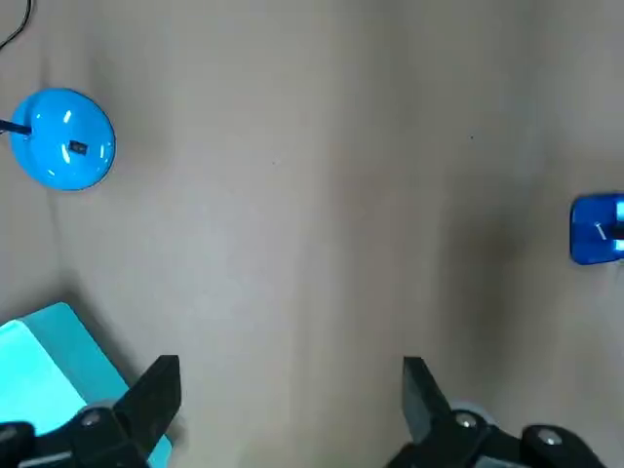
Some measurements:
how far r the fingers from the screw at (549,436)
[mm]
Around 93 millimetres to the screw at (549,436).
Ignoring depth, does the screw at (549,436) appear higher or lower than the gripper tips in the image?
The screw at (549,436) is lower in the image.
